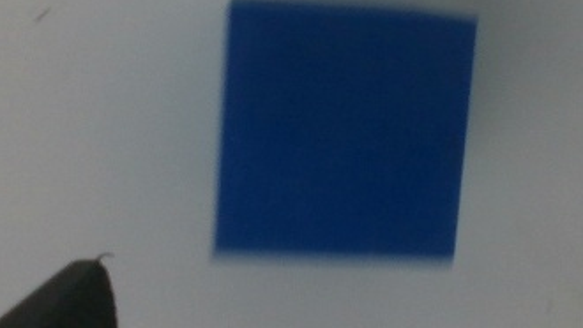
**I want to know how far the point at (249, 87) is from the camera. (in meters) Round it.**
0.16

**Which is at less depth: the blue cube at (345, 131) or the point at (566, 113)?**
blue cube at (345, 131)

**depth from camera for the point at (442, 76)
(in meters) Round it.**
0.16

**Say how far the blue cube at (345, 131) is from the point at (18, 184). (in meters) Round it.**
0.10

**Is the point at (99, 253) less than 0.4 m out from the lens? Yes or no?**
Yes.

